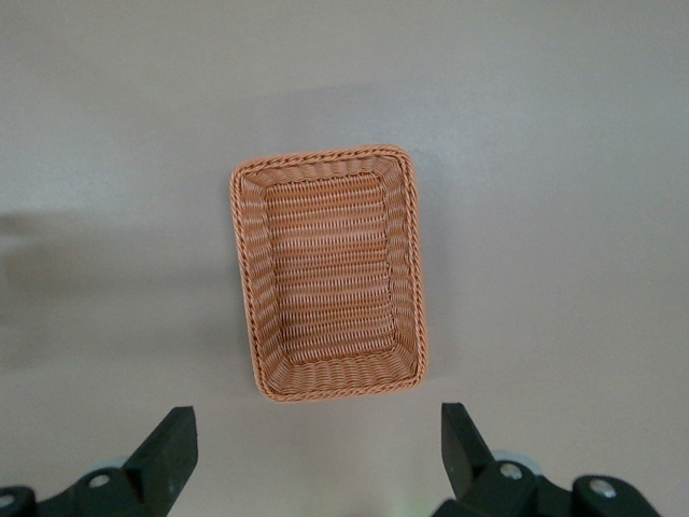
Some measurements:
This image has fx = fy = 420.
- the basket near (248, 270) distance from the point at (634, 256): 56.8 cm
- distance from the point at (402, 415) to the point at (80, 23): 74.1 cm
- depth at the basket near (248, 270): 56.2 cm
- the point at (402, 415) camera range: 65.6 cm
- camera range to the point at (545, 418): 65.6 cm
- the point at (80, 23) z-depth: 57.7 cm
